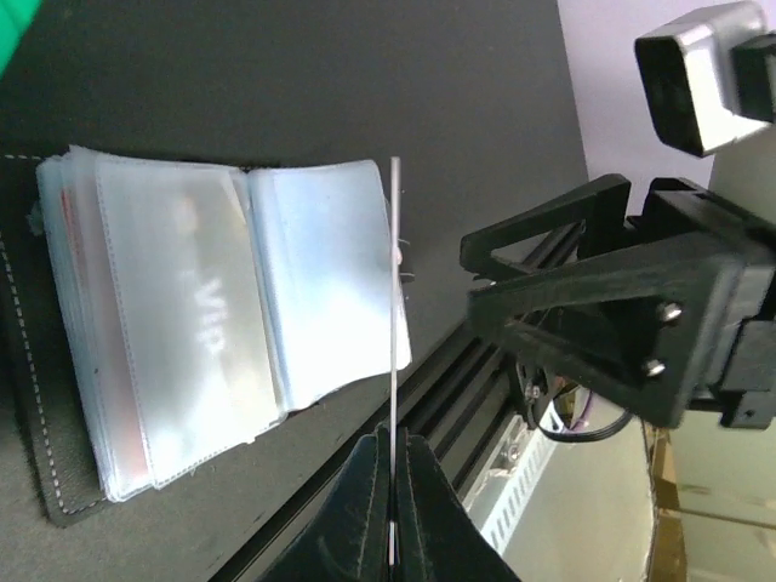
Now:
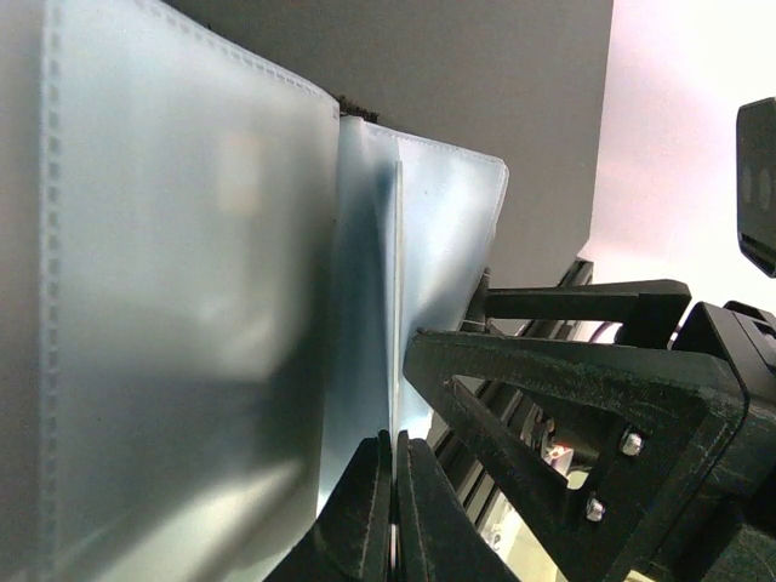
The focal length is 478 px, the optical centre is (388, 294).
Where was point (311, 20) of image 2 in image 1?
[222, 125]
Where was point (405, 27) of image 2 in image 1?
[294, 100]
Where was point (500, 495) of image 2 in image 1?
[510, 414]
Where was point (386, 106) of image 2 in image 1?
[292, 151]
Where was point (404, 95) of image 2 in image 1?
[306, 140]
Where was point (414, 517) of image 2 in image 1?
on the gripper
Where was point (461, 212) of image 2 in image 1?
[359, 202]
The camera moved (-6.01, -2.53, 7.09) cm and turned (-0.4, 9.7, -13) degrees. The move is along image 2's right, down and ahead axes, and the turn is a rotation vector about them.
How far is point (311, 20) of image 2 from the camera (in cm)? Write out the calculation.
Match in image 1: (222, 125)
Lens distortion: small
Without the rotation = (222, 125) rotated by (0.4, -9.7, 13) degrees = (172, 64)
Parallax in x = 172 - 311 = -139 px
Pixels from centre = 172 - 388 = -216 px
Depth = (focal length × move right - pixels from centre × move ahead) / parallax = (478 × (-6.01) - (-216) × 7.09) / (-139) = (-2872.78 - (-1531.44)) / (-139) = -1341.34 / (-139) = 9.6 cm
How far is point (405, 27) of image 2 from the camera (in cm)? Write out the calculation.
Match in image 1: (294, 100)
Lens distortion: small
Without the rotation = (294, 100) rotated by (0.4, -9.7, 13) degrees = (256, 62)
Parallax in x = 256 - 405 = -149 px
Pixels from centre = 256 - 388 = -132 px
Depth = (focal length × move right - pixels from centre × move ahead) / parallax = (478 × (-6.01) - (-132) × 7.09) / (-149) = (-2872.78 - (-935.88)) / (-149) = -1936.9 / (-149) = 13.0 cm
